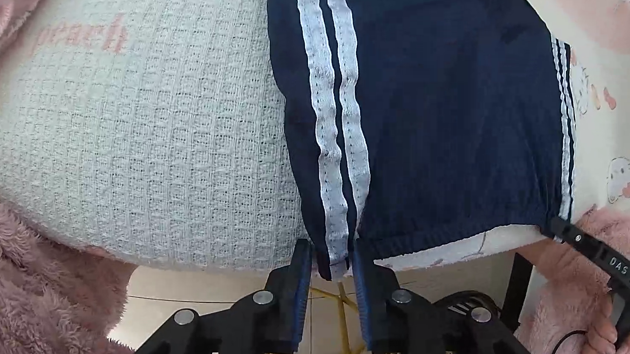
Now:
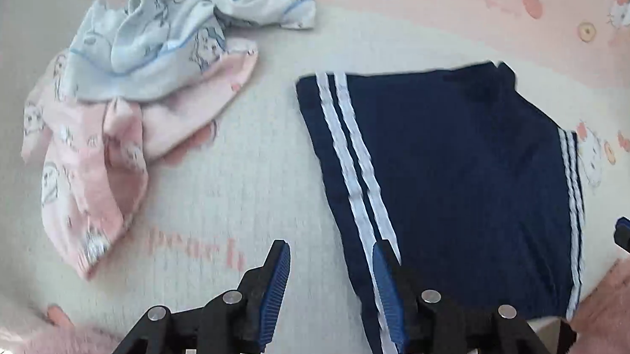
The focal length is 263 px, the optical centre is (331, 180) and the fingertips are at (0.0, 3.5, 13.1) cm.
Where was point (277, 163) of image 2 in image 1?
out of view
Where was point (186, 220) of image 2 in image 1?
[81, 8]
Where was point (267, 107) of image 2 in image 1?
out of view
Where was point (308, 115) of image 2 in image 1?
out of view
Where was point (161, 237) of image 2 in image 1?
[49, 32]
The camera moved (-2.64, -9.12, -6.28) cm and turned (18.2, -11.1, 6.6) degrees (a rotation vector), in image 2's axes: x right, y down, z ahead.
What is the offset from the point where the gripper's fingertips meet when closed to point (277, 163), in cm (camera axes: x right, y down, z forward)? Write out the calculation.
Match in image 1: out of view, so can't triangulate
Depth by eye ≈ 22.2 cm
Right of the camera ≈ -4.7 cm
Down from the camera ≈ -1.5 cm
From the fingertips = (right, down, depth) - fingertips = (-4.7, -1.5, 22.2) - (0.0, 3.5, 13.1) = (-4.7, -5.0, 9.1) cm
If I closed now, would that point be between the fingertips? no
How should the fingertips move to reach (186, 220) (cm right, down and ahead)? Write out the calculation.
Match in image 1: (81, 8)
Lens distortion: too large to triangulate
Depth by eye ≈ 19.7 cm
Right of the camera ≈ -12.3 cm
Down from the camera ≈ 3.4 cm
From the fingertips = (right, down, depth) - fingertips = (-12.3, 3.4, 19.7) - (0.0, 3.5, 13.1) = (-12.3, -0.1, 6.6) cm
If I closed now, would that point be between the fingertips? no
